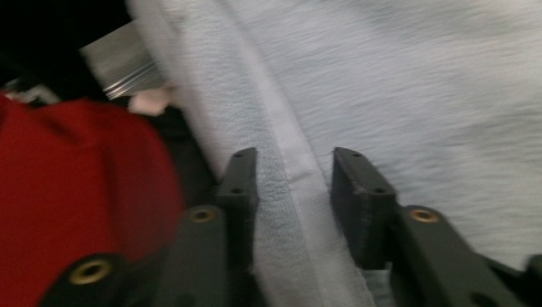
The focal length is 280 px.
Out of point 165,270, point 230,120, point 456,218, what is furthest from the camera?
point 230,120

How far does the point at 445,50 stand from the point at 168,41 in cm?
16.5

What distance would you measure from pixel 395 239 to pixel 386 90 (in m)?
0.091

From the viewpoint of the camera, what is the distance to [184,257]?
2.22 inches

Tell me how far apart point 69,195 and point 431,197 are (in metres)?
0.171

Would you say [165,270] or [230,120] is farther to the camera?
[230,120]

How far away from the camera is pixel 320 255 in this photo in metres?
0.094

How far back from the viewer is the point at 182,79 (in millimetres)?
165

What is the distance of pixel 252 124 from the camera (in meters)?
0.131

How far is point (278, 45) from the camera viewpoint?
0.566 ft

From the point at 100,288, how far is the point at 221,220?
0.027 meters

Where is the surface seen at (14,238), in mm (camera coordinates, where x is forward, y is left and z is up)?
(128, 118, -39)

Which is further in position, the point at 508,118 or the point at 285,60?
the point at 285,60

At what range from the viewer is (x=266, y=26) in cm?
18.0

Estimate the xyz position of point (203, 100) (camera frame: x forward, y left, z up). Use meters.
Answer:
(0.146, 0.035, 0.028)

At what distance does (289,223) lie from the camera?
0.101 metres

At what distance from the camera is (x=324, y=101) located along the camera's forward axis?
0.143 m

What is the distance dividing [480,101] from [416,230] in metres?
0.093

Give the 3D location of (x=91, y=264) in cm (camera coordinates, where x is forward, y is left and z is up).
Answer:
(5.8, 3.8, -2.3)

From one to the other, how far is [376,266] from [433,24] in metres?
0.155

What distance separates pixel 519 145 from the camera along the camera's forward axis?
10.2cm

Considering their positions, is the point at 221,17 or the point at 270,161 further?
the point at 221,17

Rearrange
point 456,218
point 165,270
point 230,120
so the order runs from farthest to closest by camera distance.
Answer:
point 230,120
point 456,218
point 165,270
